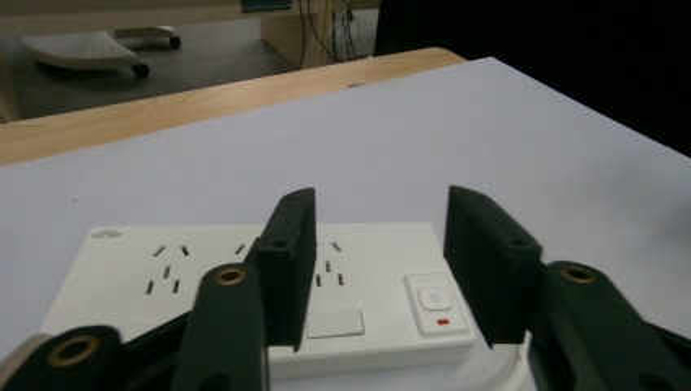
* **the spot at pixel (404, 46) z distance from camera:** 137.6 cm
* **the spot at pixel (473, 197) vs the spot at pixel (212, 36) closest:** the spot at pixel (473, 197)
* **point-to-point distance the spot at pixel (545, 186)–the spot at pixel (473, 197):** 28.2 cm
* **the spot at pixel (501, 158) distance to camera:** 35.8 cm
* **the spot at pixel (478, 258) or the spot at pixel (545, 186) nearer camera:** the spot at pixel (478, 258)
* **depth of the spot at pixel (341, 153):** 32.6 cm
